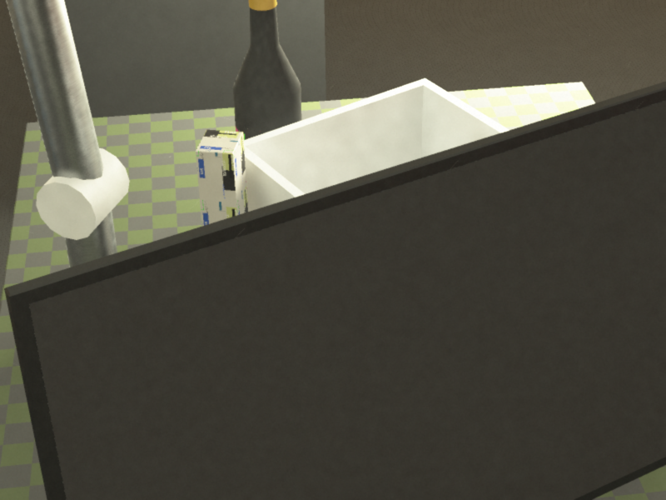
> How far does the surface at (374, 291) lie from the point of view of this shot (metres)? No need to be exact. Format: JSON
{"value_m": 0.8}
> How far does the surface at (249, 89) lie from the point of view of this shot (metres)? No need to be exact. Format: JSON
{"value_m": 1.4}
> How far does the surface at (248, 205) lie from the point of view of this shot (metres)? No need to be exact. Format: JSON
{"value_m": 1.4}
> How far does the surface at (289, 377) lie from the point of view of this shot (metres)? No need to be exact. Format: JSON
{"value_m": 0.8}
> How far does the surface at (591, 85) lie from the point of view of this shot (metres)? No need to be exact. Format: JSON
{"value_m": 3.1}
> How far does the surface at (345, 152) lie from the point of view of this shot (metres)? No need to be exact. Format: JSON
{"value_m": 1.4}
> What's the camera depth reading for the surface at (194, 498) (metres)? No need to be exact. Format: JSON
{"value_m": 0.8}
